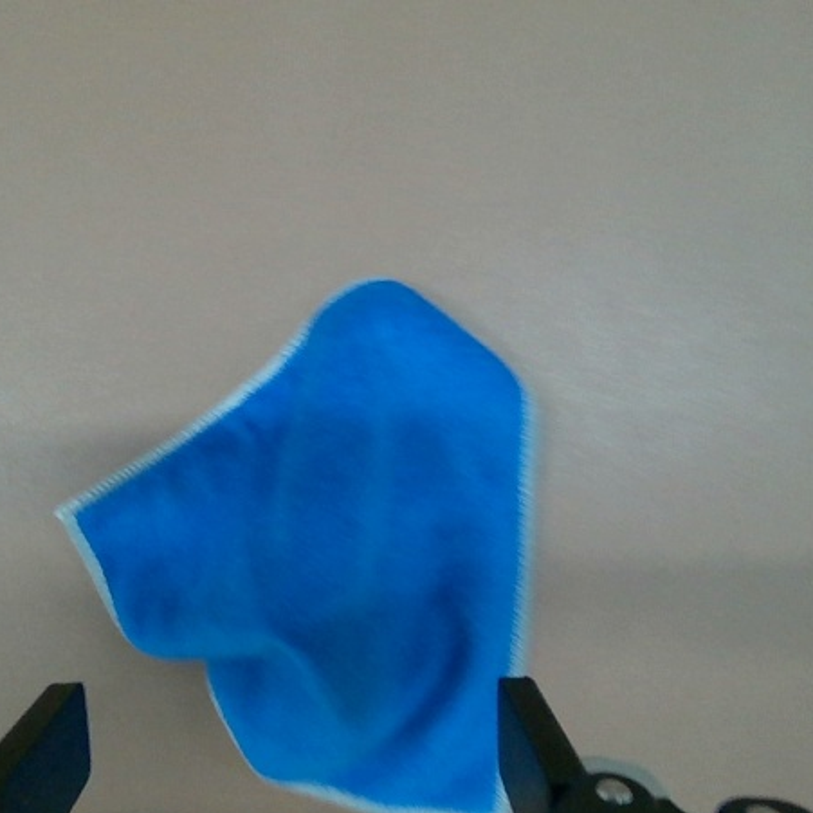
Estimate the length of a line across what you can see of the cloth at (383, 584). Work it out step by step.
True size ~ 16.3 cm
Opposite edges: (220, 710), (529, 472)
Size in pixels = sqrt((529 - 220)**2 + (710 - 472)**2) = 390 px
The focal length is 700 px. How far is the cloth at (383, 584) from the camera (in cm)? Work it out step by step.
Distance from the camera = focal length * true size / size in pixels = 700 * 16.3 / 390 = 29.3 cm
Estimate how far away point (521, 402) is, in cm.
28.7
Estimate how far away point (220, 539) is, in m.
0.29
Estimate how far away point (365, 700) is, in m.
0.28
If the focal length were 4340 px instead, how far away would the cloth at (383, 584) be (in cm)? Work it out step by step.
Distance from the camera = focal length * true size / size in pixels = 4340 * 16.3 / 390 = 181.4 cm
